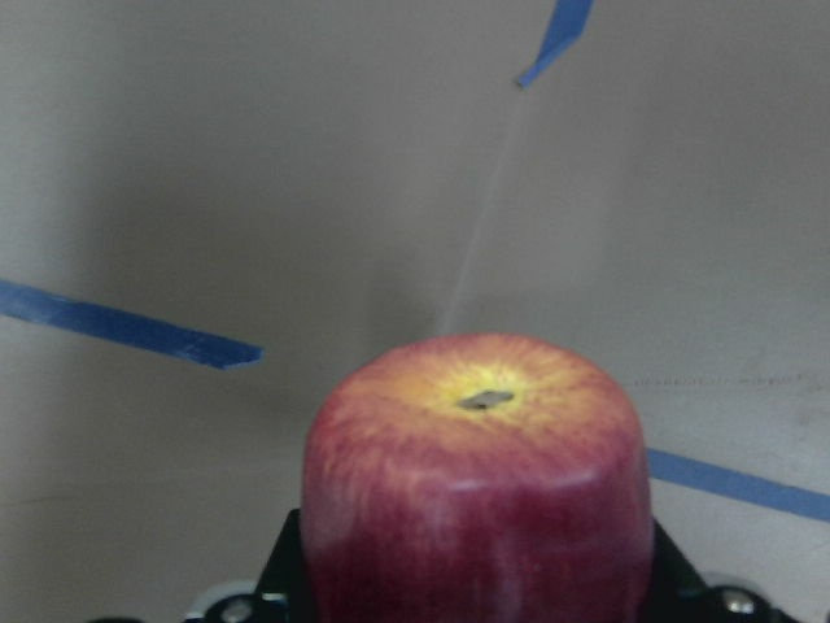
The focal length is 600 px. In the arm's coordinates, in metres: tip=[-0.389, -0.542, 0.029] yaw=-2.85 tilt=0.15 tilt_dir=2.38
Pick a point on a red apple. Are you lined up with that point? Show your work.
Red apple: pixel (476, 492)
Where the gripper would land: (449, 469)
Error right in the picture ≈ -0.002 m
Error up in the picture ≈ 0.029 m, after correcting for the viewing angle (in raw pixels, the point is below the landing spot)
Picture right, in the arm's axes = (cos(yaw), sin(yaw)) = (cos(-2.85), sin(-2.85)) = (-0.958, -0.287)
Picture up, in the arm's axes = (-sin(yaw), cos(yaw)) = (0.287, -0.958)
Move = error right · picture right + error up · picture up = -0.002 · (-0.958, -0.287) + 0.029 · (0.287, -0.958) = (0.010, -0.027) m
Goal = tip + move = (-0.389, -0.542) + (0.010, -0.027) = (-0.379, -0.569) m
Length of the move = √(0.010² + (-0.027)²) = 0.029 m
Lined up (within 0.02 m)? 0.029 ≥ 0.02, so no
